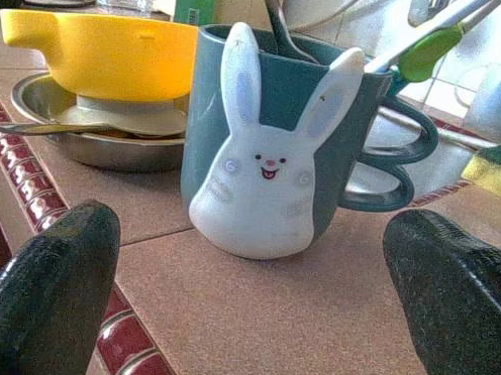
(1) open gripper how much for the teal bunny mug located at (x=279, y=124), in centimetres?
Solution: 9.9 centimetres
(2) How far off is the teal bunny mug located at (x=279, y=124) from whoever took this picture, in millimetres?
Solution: 148 millimetres
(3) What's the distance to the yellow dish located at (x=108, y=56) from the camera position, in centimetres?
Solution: 23.3 centimetres
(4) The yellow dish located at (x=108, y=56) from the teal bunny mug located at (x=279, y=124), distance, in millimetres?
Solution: 133 millimetres
